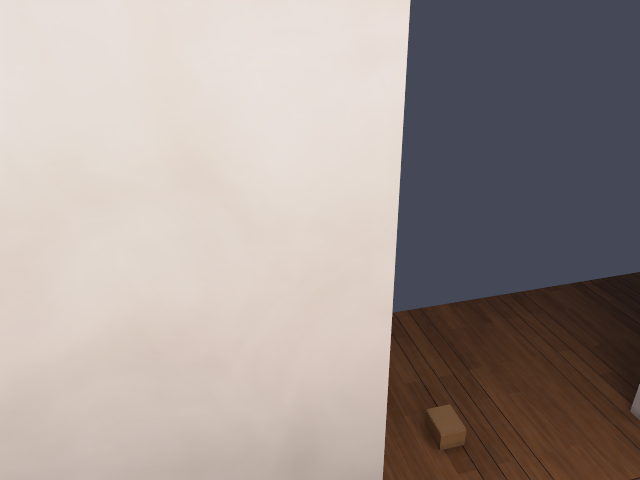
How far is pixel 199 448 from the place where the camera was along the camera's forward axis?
1.20m

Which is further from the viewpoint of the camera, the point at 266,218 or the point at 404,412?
the point at 404,412

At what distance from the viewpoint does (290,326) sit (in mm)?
1111

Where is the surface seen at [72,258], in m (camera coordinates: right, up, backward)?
(-0.466, -0.035, -0.920)

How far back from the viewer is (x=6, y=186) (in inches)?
33.01

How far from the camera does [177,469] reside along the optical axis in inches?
47.72

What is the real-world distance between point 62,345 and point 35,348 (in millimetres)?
50

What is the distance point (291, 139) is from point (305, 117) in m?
0.05

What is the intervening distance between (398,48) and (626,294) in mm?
3021

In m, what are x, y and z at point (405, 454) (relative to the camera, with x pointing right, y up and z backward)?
(0.367, -0.921, -2.096)

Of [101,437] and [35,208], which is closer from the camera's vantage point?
[35,208]

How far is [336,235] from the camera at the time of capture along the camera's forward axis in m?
1.04

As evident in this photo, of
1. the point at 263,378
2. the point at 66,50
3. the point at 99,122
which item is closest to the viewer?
the point at 66,50

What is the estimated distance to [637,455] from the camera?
6.796 ft

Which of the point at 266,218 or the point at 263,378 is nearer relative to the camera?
the point at 266,218

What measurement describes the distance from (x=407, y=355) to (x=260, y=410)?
5.318 feet

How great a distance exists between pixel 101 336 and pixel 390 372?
71.79 inches

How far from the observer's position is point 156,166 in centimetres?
88.6

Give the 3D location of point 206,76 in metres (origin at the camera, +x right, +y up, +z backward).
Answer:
(-0.196, 0.282, -0.842)

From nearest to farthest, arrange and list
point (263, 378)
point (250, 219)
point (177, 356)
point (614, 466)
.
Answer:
point (250, 219), point (177, 356), point (263, 378), point (614, 466)

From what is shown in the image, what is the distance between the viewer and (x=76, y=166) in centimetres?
85.2

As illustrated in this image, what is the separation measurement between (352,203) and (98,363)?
0.63 meters

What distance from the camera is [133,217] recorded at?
0.92 m
